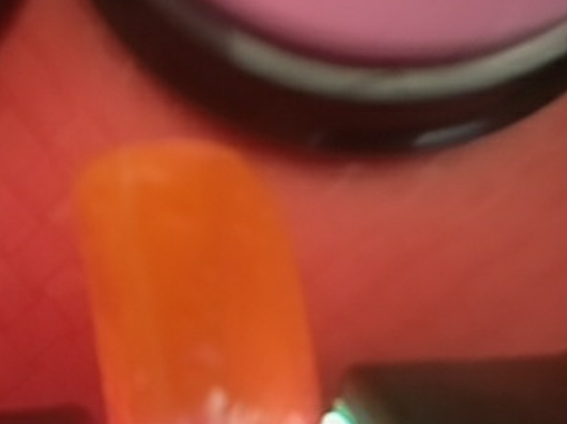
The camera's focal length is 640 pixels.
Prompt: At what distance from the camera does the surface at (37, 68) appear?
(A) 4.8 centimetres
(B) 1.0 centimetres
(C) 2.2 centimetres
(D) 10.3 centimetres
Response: (D)

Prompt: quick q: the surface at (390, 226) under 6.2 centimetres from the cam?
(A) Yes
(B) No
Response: (B)

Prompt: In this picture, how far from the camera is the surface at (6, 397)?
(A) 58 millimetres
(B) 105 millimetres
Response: (B)

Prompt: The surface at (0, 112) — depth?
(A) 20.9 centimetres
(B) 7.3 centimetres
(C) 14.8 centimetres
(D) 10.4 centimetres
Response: (D)

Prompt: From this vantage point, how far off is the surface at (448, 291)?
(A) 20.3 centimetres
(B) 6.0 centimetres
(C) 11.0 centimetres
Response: (C)

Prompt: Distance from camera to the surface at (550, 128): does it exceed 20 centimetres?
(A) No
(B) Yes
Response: (A)

